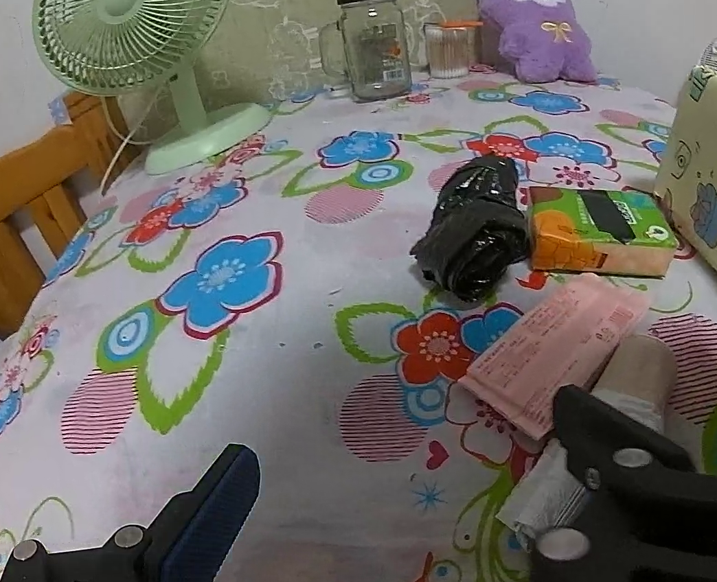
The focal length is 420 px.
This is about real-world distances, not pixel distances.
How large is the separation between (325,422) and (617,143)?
0.321 metres

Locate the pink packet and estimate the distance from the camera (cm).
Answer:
(550,345), 14.7 cm

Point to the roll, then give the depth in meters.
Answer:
(634, 386), 0.118 meters

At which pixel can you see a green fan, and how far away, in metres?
(139,22), 0.301 metres

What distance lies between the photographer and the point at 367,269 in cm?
22.1

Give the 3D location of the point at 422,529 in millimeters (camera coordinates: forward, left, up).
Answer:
(117, -18, -75)

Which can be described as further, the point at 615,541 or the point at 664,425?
the point at 664,425

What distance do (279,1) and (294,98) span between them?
15.5 centimetres

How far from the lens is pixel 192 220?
32.1 centimetres

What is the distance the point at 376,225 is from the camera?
0.251 m

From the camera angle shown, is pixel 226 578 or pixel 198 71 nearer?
pixel 226 578

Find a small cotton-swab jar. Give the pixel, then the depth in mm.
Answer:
(452,50), 494 mm

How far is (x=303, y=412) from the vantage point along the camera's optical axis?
0.530ft

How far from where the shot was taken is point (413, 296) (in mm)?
198

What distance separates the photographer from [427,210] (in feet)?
0.833

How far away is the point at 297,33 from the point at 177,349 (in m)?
0.513

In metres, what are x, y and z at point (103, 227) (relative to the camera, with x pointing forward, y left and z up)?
(0.373, 0.263, 0.069)

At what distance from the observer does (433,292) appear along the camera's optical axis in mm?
197

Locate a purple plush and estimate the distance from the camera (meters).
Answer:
(537, 22), 0.431 meters

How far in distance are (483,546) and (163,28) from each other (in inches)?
17.93

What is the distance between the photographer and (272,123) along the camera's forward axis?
0.486 m

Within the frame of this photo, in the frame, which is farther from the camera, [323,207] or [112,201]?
[112,201]
